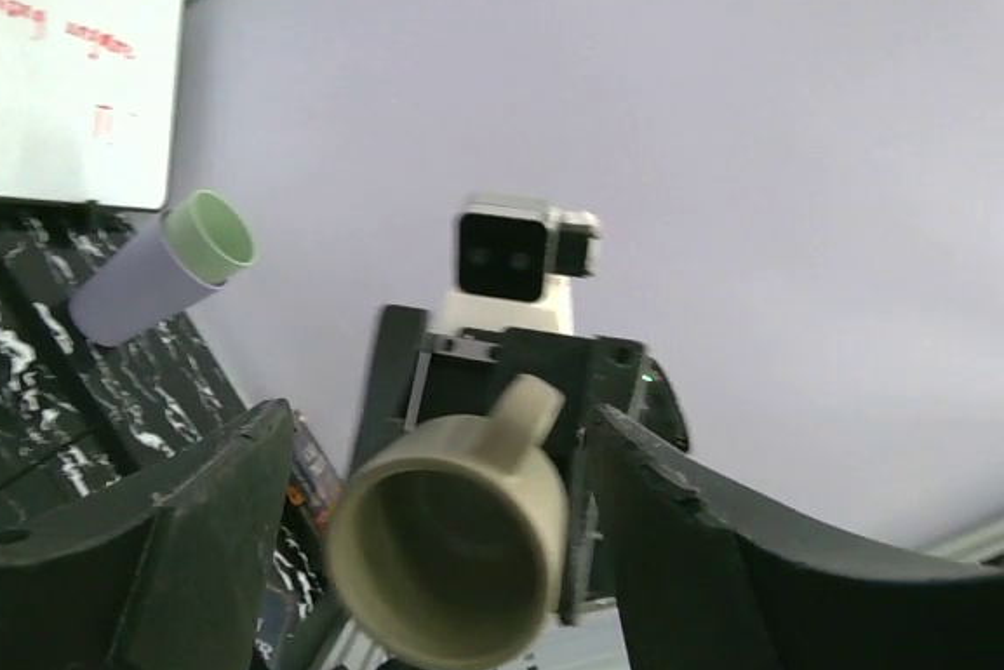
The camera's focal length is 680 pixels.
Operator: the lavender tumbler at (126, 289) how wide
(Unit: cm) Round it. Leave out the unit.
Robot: 8
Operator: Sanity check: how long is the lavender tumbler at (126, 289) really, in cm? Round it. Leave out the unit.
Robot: 18
